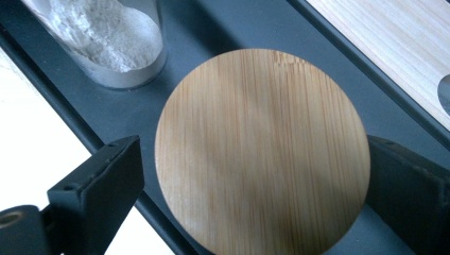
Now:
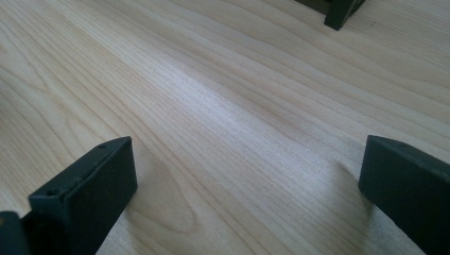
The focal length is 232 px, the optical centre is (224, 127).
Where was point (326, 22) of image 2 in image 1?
out of view
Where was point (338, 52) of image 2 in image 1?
out of view
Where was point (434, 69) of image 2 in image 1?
out of view
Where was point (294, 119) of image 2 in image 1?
out of view
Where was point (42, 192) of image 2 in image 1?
on the gripper
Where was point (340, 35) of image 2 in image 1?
out of view
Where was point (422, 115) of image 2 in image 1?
out of view
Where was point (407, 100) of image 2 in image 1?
out of view
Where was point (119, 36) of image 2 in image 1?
out of view
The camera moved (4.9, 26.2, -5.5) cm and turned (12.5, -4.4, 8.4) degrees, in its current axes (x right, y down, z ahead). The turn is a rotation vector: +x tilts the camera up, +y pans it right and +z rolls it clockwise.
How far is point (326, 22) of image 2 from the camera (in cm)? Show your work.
Match in image 1: out of view, so can't triangulate
Depth by eye ≈ 13.8 cm
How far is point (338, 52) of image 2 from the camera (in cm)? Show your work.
Match in image 1: out of view, so can't triangulate
Depth by eye ≈ 12.9 cm
